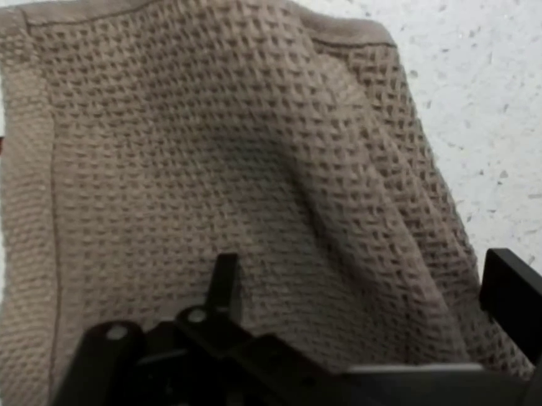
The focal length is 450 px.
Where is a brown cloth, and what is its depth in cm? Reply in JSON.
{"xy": [215, 132], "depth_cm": 14.8}
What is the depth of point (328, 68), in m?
0.136
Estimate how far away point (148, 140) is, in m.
0.157
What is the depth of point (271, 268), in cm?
16.3
